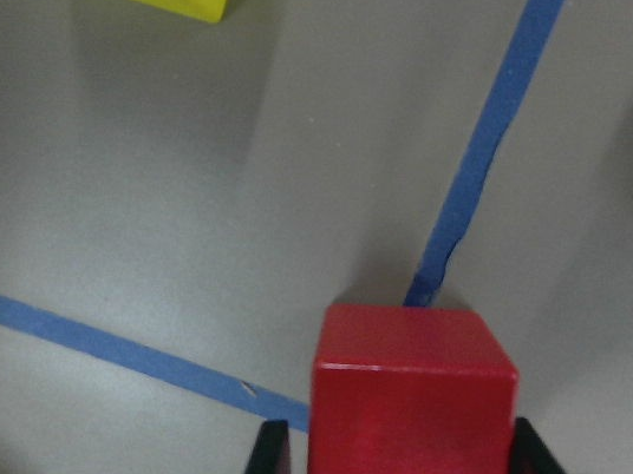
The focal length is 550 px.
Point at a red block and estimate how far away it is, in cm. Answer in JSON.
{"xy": [416, 383], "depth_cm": 13.0}
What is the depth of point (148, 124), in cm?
16.9
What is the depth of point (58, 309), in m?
0.182
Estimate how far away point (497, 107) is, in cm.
16.5
